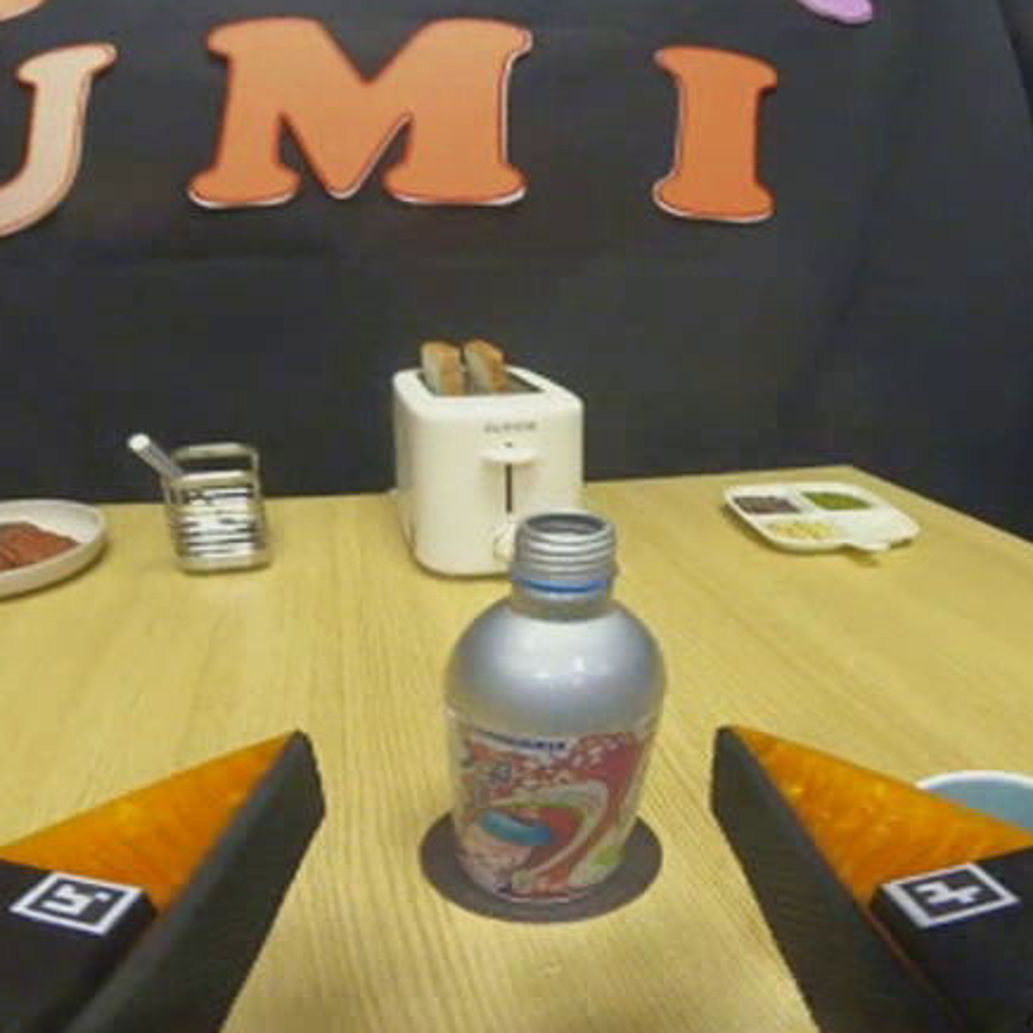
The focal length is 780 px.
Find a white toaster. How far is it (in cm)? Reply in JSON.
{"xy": [486, 465], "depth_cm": 52.4}
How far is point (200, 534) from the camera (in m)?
0.516
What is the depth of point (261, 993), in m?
0.187
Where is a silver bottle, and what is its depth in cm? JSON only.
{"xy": [553, 733], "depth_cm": 20.0}
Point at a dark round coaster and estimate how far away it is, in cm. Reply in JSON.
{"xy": [451, 877], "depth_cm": 25.1}
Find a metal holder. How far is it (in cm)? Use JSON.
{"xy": [214, 505], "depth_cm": 51.7}
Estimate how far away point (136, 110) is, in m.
0.625
